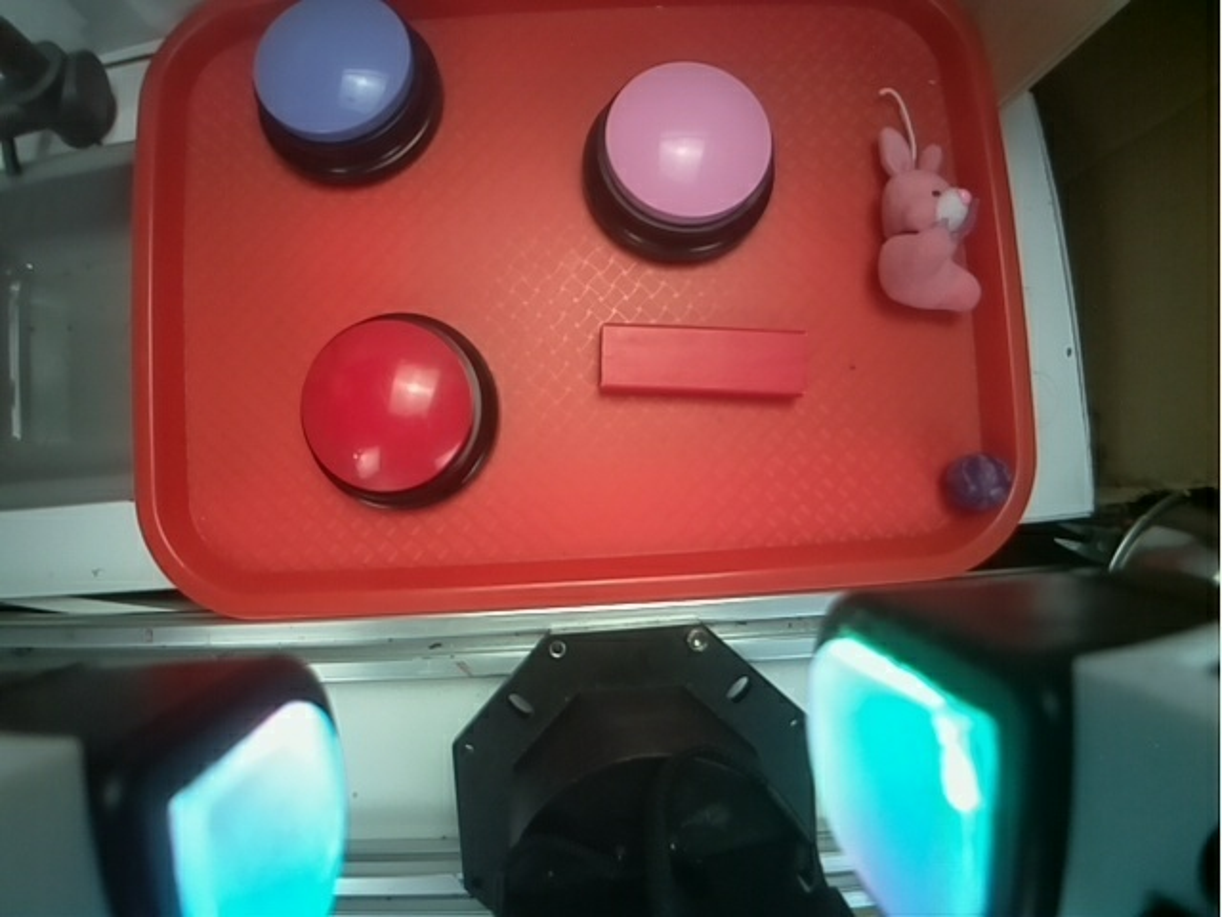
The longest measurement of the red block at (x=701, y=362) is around 92 mm.
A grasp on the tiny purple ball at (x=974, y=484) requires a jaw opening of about 29 mm.
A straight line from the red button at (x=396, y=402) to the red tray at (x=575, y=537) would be 98 mm long.
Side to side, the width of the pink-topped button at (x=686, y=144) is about 78 mm.
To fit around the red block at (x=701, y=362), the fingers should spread 31 mm.
